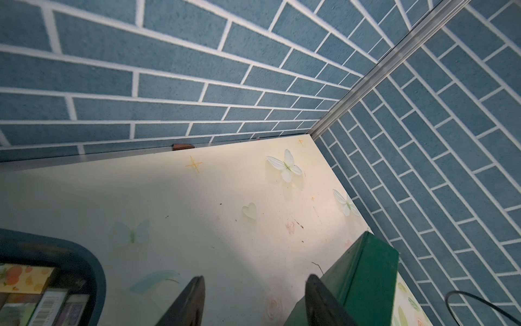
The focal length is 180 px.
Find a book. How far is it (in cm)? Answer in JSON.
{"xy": [75, 304], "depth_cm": 17.7}
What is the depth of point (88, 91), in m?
0.192
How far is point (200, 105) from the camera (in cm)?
29.2
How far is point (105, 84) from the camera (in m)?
0.195
